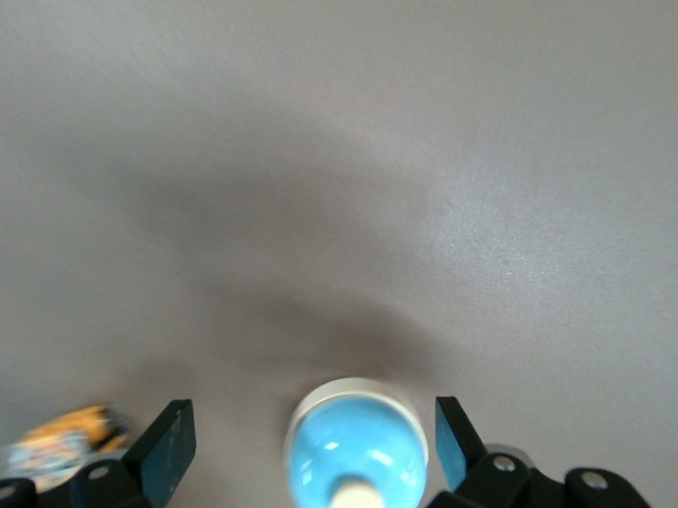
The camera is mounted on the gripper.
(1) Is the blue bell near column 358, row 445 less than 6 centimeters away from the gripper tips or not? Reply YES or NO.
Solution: YES
